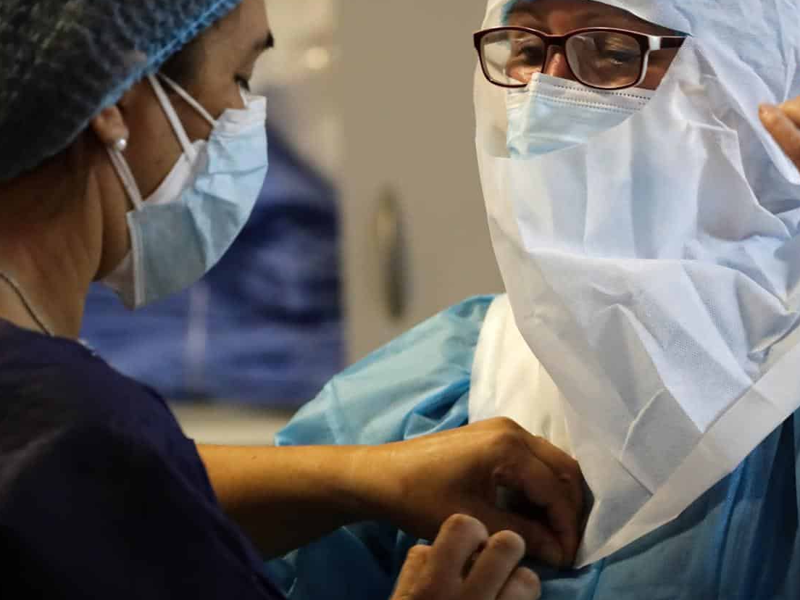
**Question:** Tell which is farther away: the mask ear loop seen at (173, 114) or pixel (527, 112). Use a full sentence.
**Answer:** Checking the mask ear loop seen at (173, 114) against pixel (527, 112), the farther from the camera turns out to be pixel (527, 112).

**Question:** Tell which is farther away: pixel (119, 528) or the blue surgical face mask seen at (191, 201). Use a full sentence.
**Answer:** Checking pixel (119, 528) against the blue surgical face mask seen at (191, 201), the farther from the camera turns out to be the blue surgical face mask seen at (191, 201).

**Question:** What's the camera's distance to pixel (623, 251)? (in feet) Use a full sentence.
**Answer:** Measured from the camera, pixel (623, 251) is 4.5 feet away.

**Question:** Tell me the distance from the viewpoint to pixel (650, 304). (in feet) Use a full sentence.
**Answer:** Measured from the camera, pixel (650, 304) is 4.3 feet away.

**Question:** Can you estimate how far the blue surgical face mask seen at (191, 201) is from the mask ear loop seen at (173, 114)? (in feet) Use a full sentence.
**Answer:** The real-world distance between the mask ear loop seen at (173, 114) and the blue surgical face mask seen at (191, 201) is approximately 0.2 feet.

